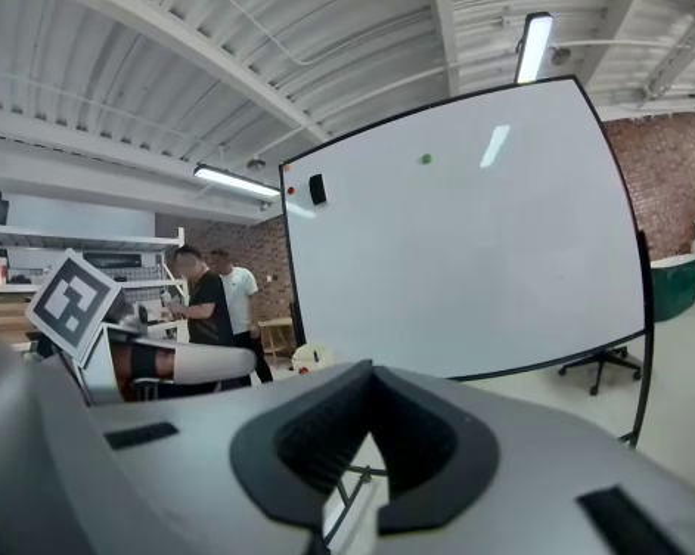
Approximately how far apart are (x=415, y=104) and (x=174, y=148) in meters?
2.81

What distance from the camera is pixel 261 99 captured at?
146.9 cm

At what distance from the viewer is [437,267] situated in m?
0.63

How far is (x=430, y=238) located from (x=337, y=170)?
0.41 meters

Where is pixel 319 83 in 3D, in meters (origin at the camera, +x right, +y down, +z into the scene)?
(-0.295, -1.723, 1.568)

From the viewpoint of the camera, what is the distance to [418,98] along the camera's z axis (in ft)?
5.96

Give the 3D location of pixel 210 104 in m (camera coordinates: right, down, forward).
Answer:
(-1.322, -1.536, 1.541)

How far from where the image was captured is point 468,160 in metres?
0.56

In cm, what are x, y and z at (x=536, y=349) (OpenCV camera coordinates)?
(55.0, 23.3, 52.7)

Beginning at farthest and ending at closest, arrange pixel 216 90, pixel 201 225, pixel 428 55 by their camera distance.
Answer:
1. pixel 201 225
2. pixel 216 90
3. pixel 428 55

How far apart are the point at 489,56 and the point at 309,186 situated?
7.049 ft

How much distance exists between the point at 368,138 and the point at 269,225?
3.38m

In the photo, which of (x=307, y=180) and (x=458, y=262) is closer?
(x=458, y=262)

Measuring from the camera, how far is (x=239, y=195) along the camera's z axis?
3.55 meters

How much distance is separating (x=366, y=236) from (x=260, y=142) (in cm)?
242.9

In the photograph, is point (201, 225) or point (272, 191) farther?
point (201, 225)

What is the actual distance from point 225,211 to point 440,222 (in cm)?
371.2

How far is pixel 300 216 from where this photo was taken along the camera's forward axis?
82.9cm

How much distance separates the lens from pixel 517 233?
524mm

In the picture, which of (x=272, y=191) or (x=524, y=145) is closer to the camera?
(x=524, y=145)

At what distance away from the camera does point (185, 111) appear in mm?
1530

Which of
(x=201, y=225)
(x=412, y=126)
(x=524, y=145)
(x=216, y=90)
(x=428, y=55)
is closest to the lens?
(x=524, y=145)

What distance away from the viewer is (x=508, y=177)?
515 millimetres
